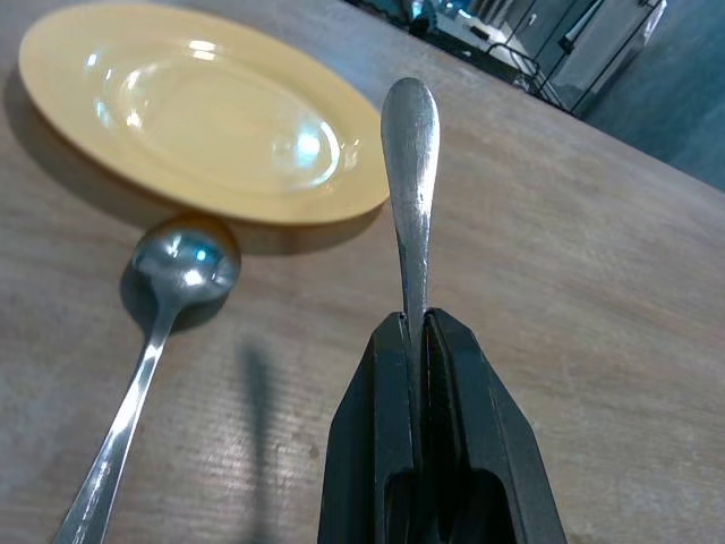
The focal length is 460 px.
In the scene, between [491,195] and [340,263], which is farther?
[491,195]

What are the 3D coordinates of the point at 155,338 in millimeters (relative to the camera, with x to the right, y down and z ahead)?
(-68, 23, 150)

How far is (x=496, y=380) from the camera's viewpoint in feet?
0.270

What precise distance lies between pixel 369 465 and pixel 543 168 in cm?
40.9

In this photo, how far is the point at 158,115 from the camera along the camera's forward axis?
0.219 metres

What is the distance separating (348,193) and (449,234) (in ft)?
0.231

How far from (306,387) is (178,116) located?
15.3 centimetres

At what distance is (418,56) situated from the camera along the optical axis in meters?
0.507

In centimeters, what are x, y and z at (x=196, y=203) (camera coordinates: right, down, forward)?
(-6.8, -2.6, 18.4)

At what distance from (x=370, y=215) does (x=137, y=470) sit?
0.552 ft

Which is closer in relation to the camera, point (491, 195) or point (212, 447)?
point (212, 447)

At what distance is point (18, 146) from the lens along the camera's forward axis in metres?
0.185

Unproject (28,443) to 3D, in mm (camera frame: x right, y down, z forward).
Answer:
(-88, 46, 119)

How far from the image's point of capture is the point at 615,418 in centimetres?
22.1

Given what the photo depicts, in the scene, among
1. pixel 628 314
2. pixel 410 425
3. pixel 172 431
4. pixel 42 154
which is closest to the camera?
pixel 410 425

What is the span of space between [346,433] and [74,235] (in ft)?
0.478

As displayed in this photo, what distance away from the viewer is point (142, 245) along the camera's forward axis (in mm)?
168

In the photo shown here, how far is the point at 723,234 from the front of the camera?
523 mm

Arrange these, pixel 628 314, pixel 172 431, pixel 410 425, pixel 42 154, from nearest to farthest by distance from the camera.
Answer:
pixel 410 425, pixel 172 431, pixel 42 154, pixel 628 314

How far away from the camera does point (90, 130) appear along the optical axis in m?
0.185

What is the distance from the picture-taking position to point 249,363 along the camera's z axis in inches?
6.28

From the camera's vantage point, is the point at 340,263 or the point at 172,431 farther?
the point at 340,263

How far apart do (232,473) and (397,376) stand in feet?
0.261
